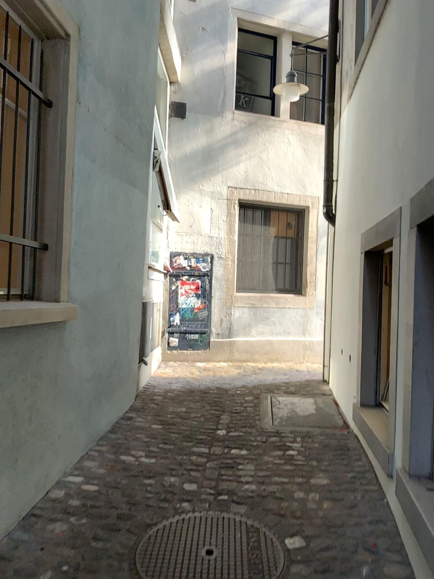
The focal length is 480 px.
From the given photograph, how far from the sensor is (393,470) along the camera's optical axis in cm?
224

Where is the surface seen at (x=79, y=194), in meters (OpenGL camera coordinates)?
(-0.85, 0.57, -2.94)

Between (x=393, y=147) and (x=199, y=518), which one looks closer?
(x=199, y=518)

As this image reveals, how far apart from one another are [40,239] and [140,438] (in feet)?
5.56

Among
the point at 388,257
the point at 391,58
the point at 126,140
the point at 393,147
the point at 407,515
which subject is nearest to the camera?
the point at 407,515

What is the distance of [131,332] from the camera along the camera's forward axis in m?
4.29

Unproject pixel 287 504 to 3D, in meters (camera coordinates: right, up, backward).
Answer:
(0.38, -1.20, -2.68)

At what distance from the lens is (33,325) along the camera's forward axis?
2.51m

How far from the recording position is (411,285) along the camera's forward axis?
2273mm

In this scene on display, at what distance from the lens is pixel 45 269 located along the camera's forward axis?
2688 millimetres

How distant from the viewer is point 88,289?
10.4 ft

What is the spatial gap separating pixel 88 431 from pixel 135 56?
316 cm

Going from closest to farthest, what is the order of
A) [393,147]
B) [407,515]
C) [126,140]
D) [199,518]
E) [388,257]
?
[407,515] → [199,518] → [393,147] → [388,257] → [126,140]

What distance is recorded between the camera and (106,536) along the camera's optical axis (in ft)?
7.62

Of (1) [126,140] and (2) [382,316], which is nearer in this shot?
(2) [382,316]

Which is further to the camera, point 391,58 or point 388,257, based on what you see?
point 388,257

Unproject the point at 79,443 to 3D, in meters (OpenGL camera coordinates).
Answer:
(-0.90, -1.01, -3.15)

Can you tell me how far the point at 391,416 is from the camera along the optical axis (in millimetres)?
2402

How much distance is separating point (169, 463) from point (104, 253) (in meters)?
1.51

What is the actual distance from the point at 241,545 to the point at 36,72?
2717 millimetres

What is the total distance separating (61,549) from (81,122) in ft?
7.65

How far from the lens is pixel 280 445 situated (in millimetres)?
3529

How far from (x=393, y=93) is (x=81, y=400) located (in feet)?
8.78
